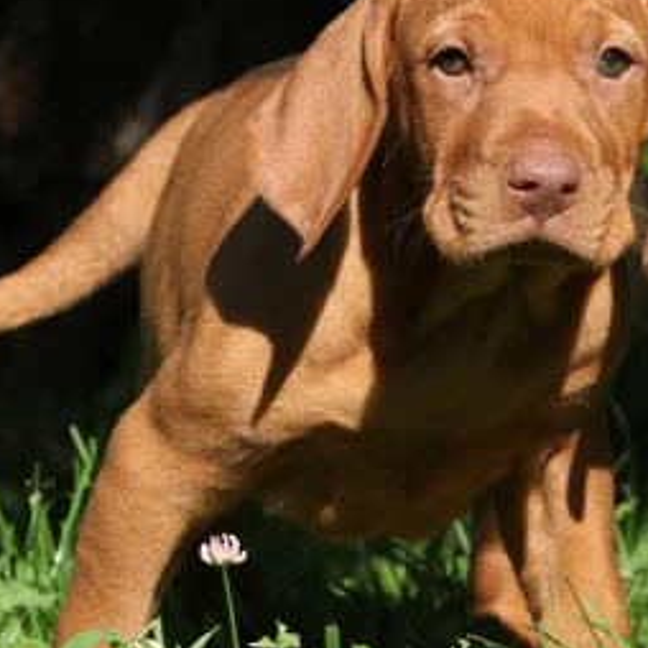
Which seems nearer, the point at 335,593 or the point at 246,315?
the point at 246,315

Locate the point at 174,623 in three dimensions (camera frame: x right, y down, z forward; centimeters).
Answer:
(-22, 43, 380)

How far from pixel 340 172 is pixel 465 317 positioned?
0.26 m

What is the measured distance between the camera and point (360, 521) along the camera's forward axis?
10.8 feet

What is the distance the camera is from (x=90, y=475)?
3881 mm

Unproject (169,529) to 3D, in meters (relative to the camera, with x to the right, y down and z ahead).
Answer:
(-0.19, 0.25, 3.22)

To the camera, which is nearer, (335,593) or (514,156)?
(514,156)

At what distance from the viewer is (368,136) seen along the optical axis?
3062 mm

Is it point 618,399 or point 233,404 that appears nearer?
point 233,404

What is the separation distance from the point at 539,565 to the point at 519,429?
21cm

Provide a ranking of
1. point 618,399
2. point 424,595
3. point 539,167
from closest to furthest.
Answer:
1. point 539,167
2. point 424,595
3. point 618,399

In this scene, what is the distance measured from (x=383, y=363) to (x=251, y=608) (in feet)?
2.57

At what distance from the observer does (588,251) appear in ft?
9.46

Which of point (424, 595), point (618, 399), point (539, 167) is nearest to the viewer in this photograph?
point (539, 167)

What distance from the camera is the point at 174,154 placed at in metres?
3.73

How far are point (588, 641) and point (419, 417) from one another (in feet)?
1.32

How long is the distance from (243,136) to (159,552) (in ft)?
1.83

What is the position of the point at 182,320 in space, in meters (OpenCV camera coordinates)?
(-0.18, 0.00, 3.38)

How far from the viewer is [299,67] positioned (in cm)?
314

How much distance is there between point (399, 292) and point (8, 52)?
1832 mm

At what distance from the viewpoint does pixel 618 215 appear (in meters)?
2.96

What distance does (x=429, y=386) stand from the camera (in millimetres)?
3140

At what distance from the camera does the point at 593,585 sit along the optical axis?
329 cm
